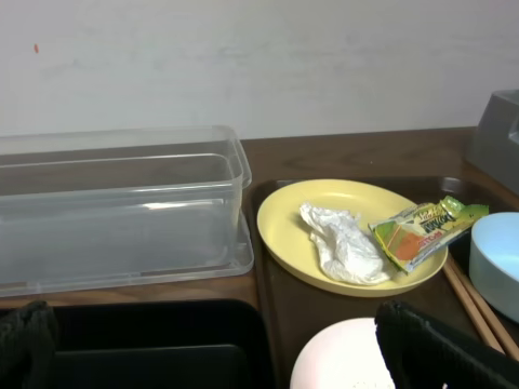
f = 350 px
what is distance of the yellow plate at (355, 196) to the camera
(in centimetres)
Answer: About 42.9 centimetres from the camera.
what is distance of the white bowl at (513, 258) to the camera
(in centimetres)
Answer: About 33.2 centimetres from the camera.
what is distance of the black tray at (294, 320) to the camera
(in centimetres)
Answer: About 29.0 centimetres from the camera.
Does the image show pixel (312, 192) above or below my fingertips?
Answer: In the image, pixel (312, 192) is above the fingertips.
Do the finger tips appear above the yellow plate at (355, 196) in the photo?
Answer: No.
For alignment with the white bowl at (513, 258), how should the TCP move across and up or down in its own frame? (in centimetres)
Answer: Aligning the claw with the white bowl at (513, 258) in gripper coordinates takes 28.5 centimetres to the right and 12.8 centimetres down.
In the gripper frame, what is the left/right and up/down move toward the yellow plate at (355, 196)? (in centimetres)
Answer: It's 17.2 centimetres to the right and 11.7 centimetres down.
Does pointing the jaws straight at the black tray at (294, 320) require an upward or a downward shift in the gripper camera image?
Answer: Down, in its own frame.
